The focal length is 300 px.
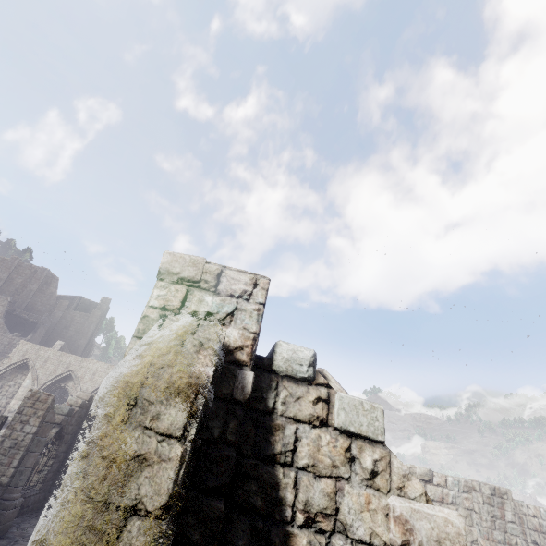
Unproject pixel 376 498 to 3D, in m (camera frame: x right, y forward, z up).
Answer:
(0.99, 2.87, -2.17)

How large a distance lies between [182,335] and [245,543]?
1.86m

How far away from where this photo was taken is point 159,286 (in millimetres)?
3363

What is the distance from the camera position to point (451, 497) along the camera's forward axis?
11023 millimetres

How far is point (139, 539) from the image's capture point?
1513 millimetres

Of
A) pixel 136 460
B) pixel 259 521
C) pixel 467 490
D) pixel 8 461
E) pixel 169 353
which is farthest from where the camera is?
pixel 8 461

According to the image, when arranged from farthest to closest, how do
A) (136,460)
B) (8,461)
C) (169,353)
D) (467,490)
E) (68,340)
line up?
(68,340), (8,461), (467,490), (169,353), (136,460)

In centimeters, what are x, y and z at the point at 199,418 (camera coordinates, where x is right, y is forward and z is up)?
(-52, 204, -102)

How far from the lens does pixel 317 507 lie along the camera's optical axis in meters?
2.74

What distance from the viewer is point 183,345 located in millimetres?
2414

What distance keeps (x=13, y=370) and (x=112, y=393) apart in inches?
1375

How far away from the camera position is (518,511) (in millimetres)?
13807

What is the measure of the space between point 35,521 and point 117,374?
1998cm

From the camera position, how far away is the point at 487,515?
34.8 feet

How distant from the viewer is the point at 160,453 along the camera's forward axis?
1906 mm

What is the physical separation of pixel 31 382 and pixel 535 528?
36.4 m

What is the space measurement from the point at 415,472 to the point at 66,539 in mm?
13158

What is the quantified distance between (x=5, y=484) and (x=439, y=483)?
17754 millimetres

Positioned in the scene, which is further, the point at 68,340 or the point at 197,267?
the point at 68,340

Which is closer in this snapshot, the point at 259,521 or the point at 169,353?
the point at 169,353

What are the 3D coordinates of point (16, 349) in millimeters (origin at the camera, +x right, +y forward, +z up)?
(-24362, 27330, -7370)

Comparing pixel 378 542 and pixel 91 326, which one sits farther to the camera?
pixel 91 326

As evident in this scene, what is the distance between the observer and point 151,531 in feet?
5.14
